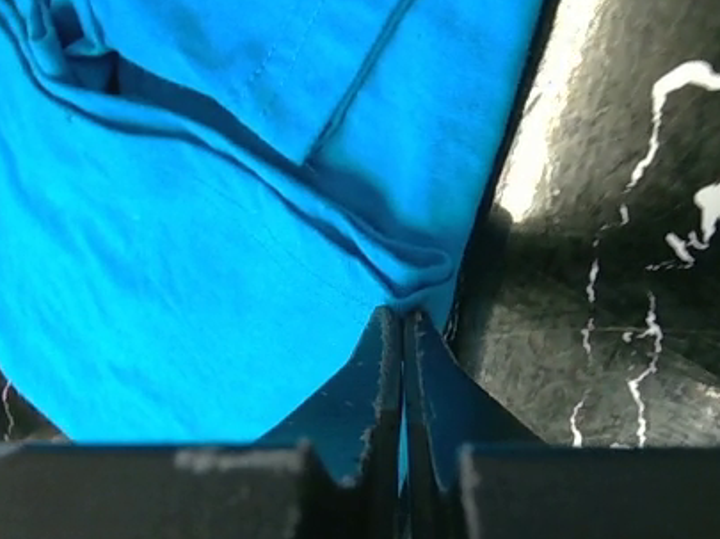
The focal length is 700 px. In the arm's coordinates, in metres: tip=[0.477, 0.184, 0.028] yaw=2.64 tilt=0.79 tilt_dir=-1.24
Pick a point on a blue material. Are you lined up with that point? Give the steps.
Blue material: at (223, 52)
Going straight down, the gripper lands at: (442, 298)
Gap right in the picture ≈ -0.053 m
Gap up in the picture ≈ 0.053 m
Picture right, in the arm's axes = (cos(yaw), sin(yaw)) = (cos(2.64), sin(2.64)) = (-0.877, 0.481)
Picture up, in the arm's axes = (-sin(yaw), cos(yaw)) = (-0.481, -0.877)
Move = gap right × picture right + gap up × picture up = -0.053 × (-0.877, 0.481) + 0.053 × (-0.481, -0.877) = (0.021, -0.072) m
New position = tip + move = (0.477, 0.184) + (0.021, -0.072) = (0.498, 0.112) m
Length of the move = √(0.021² + (-0.072)²) = 0.075 m
Lined up (within 0.02 m)? 0.075 ≥ 0.02, so no
